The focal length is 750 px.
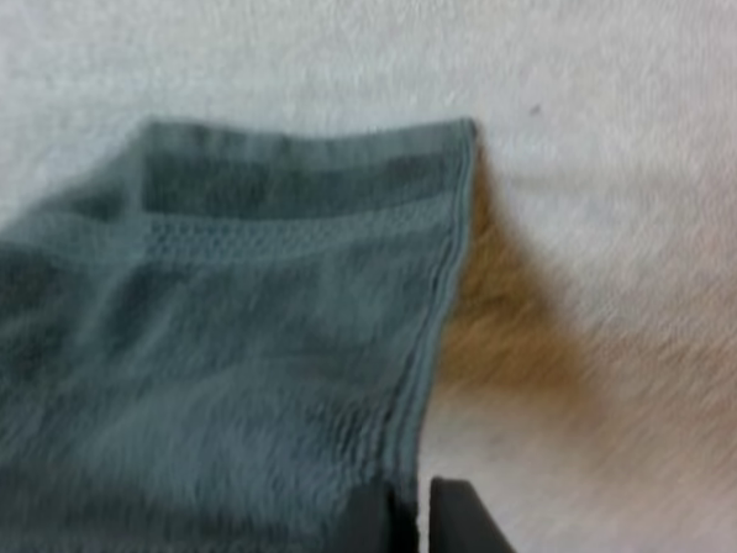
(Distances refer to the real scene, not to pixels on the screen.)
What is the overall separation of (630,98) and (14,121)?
1.050 ft

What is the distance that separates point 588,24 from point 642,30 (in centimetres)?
2.3

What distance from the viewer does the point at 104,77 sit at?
1.324ft

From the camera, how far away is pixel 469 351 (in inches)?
13.91

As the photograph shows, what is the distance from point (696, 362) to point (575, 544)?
98mm

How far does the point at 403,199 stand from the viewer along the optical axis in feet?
1.155

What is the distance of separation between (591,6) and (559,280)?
4.85 inches

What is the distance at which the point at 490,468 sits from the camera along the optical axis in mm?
351

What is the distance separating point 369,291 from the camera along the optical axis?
33.8 centimetres

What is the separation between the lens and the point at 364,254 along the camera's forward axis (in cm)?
34.7

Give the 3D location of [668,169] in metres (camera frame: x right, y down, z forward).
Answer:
(0.131, -0.047, 0.332)

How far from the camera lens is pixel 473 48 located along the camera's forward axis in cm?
35.4

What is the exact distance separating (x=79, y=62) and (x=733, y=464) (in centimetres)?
37.7

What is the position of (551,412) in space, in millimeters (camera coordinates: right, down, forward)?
(84, 63, 344)

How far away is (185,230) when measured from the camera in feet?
1.235

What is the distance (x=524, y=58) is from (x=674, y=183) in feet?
0.288

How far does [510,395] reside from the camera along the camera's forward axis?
0.349 metres

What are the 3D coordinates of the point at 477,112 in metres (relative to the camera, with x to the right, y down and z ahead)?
(0.051, -0.076, 0.353)
